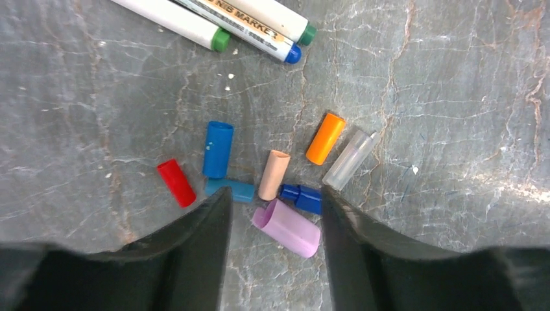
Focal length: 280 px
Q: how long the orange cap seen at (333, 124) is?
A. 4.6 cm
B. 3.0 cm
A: B
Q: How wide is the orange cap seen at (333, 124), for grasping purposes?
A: 1.2 cm
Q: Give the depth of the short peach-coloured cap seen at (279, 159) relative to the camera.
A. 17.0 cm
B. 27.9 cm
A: A
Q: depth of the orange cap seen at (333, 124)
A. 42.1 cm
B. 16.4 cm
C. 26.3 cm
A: B
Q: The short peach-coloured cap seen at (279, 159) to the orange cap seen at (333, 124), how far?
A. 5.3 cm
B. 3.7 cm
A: B
